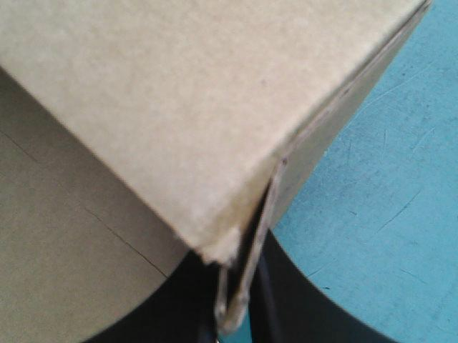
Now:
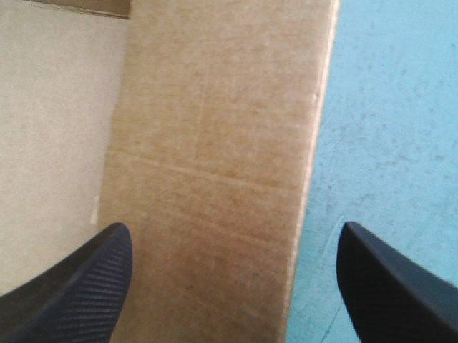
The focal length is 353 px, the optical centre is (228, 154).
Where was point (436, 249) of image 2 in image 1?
out of view
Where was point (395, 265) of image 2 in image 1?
on the gripper
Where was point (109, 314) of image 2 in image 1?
on the gripper
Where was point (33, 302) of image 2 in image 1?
on the gripper
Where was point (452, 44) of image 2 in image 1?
out of view
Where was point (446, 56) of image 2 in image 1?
out of view
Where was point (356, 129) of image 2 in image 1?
out of view
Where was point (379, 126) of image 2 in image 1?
out of view
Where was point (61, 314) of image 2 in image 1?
on the gripper
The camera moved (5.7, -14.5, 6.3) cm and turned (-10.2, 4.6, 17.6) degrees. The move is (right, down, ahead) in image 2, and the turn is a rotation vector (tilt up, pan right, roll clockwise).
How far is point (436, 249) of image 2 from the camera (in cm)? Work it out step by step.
Match in image 1: out of view, so can't triangulate
Depth ≈ 20.8 cm
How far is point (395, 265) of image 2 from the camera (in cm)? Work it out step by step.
Match in image 1: it moves with the camera, so can't triangulate
Depth ≈ 9.0 cm
